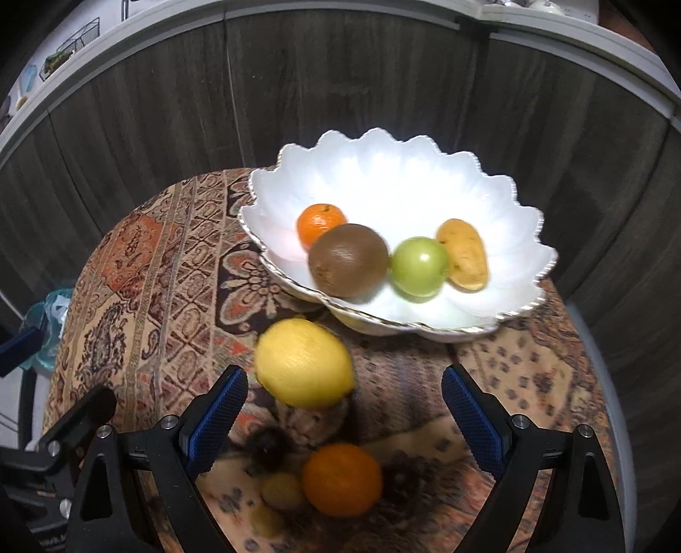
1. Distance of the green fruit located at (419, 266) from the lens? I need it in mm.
Roughly 188 millimeters.
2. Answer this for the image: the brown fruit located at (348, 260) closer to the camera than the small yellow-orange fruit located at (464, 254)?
Yes.
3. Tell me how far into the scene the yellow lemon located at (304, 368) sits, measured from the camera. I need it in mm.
Roughly 140 millimeters.
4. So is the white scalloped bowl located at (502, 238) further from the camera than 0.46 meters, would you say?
No.
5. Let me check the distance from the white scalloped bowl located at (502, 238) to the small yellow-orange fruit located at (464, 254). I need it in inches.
Roughly 2.7 inches.
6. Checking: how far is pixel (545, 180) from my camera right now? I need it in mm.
Roughly 278 millimeters.
